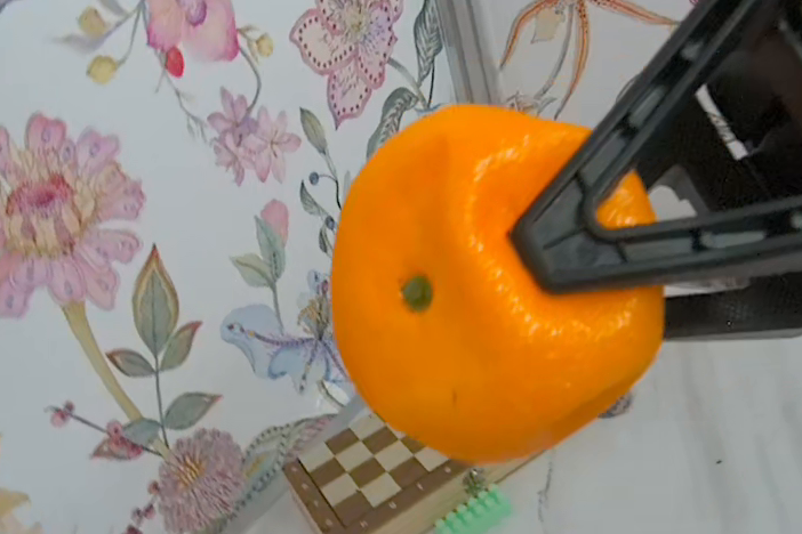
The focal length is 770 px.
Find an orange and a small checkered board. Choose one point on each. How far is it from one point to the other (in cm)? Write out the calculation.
Orange: at (487, 363), depth ≈ 15.0 cm
Small checkered board: at (373, 482), depth ≈ 61.2 cm
Gap across the image ≈ 14.3 cm
Depth gap = 61.2 - 15.0 = 46.2 cm
Total distance = √(gap across the image² + depth gap²) = √(14.3² + 46.2²) = 48.4 cm
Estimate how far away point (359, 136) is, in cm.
78.9
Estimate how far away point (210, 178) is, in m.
0.660
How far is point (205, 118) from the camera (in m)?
0.651
